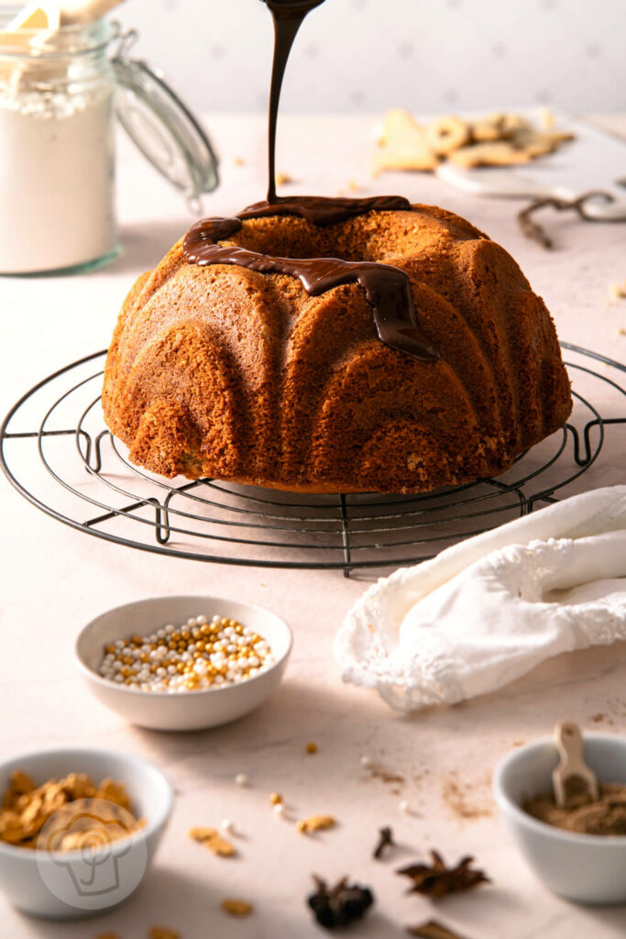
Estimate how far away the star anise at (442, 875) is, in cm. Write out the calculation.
Edges: (407, 892), (483, 870)
Physical span ≈ 2.6 cm
Span in pixels = √((483 − 407)² + (892 − 870)²) = 79 px
Focal length ≈ 2070 px
Distance = focal length × physical span / span in pixels = 2070 × 2.6 / 79 = 68.1 cm
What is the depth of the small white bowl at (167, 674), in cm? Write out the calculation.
Edges: (74, 651), (291, 651)
Physical span ≈ 7.9 cm
Span in pixels = 291 − 74 = 217 px
Distance = focal length × physical span / span in pixels = 2070 × 7.9 / 217 = 75.4 cm
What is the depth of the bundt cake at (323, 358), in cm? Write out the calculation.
Edges: (105, 367), (571, 385)
Physical span ≈ 20.2 cm
Span in pixels = √((571 − 105)² + (385 − 367)²) = 466 px
Distance = focal length × physical span / span in pixels = 2070 × 20.2 / 466 = 89.7 cm
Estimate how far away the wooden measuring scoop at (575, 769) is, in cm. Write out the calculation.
Edges: (562, 723), (578, 801)
Physical span ≈ 2.7 cm
Span in pixels = √((578 − 562)² + (801 − 723)²) = 80 px
Distance = focal length × physical span / span in pixels = 2070 × 2.7 / 80 = 69.9 cm
